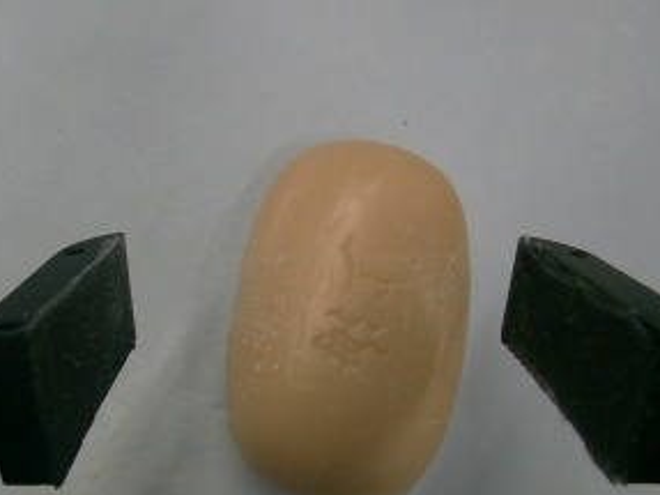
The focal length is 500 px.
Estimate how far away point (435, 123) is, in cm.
15.8
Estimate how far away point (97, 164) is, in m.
0.152
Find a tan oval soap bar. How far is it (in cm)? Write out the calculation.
Position in the image: (350, 328)
Edges: (238, 301), (462, 342)
Size in the image = sqrt((462 - 238)^2 + (342 - 301)^2) = 228 px
True size: about 5.6 cm
Distance = focal length * true size / size in the image = 500 * 5.6 / 228 = 12.3 cm
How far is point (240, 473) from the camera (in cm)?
13.5
